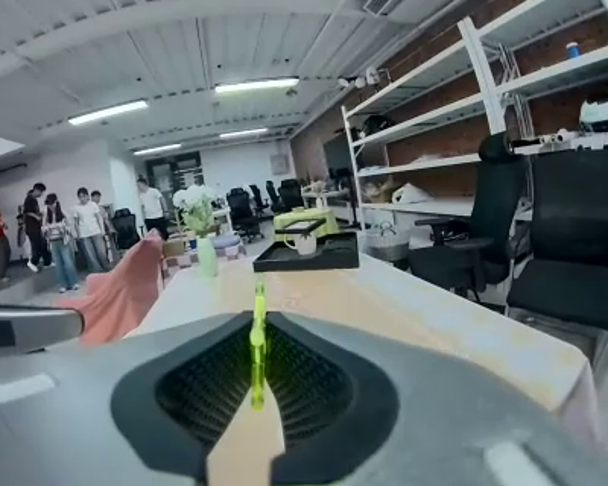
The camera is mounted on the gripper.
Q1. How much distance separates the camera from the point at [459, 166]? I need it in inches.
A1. around 82.1 inches

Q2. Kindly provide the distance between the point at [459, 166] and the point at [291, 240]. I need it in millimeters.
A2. around 2225 millimeters

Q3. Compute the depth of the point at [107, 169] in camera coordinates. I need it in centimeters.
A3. around 340.1 centimeters

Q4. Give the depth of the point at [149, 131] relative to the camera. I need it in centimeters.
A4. around 391.6 centimeters

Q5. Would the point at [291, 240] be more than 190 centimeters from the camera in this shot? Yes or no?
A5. no

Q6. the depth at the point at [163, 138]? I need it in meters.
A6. around 4.094 meters

